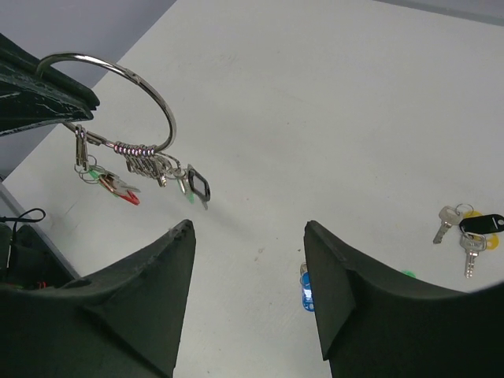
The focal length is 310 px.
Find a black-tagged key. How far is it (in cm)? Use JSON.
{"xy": [483, 224], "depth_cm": 35.9}
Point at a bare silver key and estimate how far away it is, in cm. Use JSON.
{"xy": [473, 243], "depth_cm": 35.7}
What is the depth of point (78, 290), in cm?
6.4
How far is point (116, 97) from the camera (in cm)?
65.5
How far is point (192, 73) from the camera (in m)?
0.621
